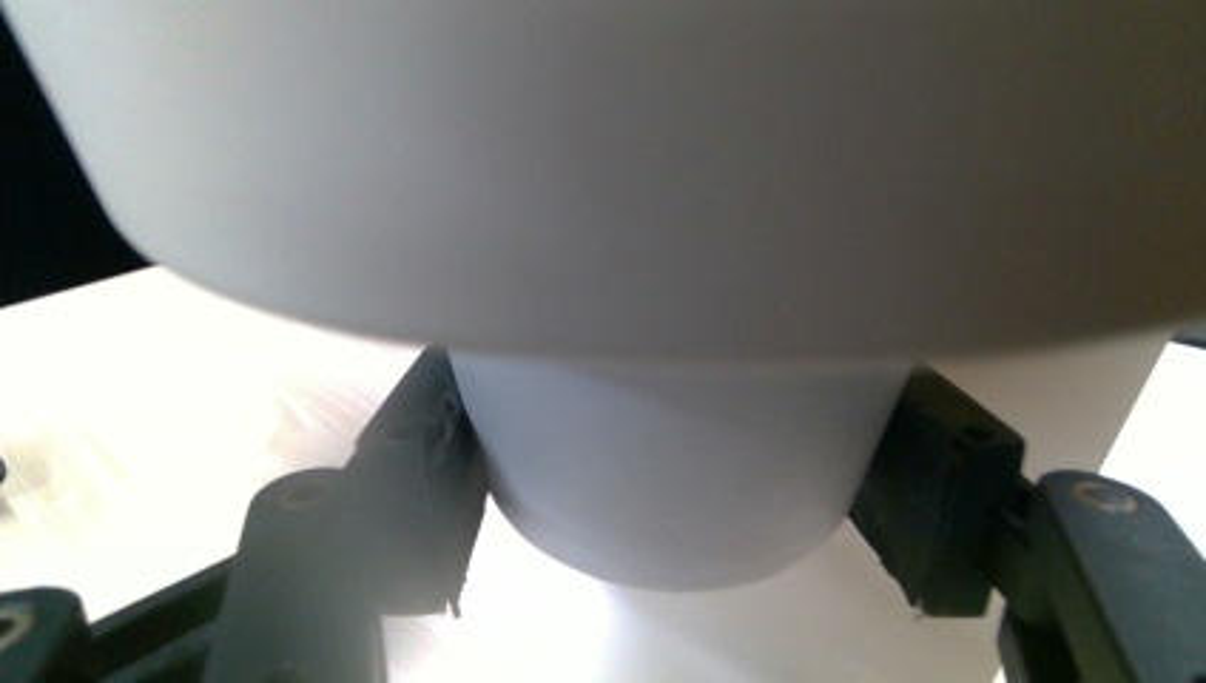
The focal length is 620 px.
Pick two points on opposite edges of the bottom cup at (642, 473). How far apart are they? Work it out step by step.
Physical size ≈ 4.5 cm
Edges: (489, 469), (859, 481)
Size in the image = √((859 − 489)² + (481 − 469)²) = 370 px
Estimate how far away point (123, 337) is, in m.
0.382
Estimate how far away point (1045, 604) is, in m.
0.062
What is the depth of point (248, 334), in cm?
37.9
